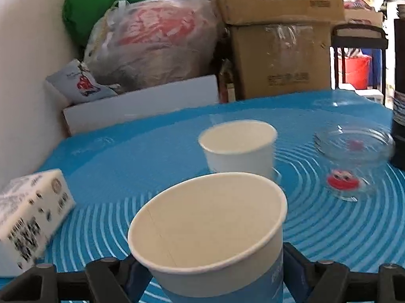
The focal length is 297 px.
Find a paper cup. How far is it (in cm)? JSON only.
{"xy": [215, 235], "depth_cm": 13.3}
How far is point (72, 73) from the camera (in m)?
0.516
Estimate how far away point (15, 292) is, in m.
0.071
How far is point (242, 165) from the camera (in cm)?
23.7
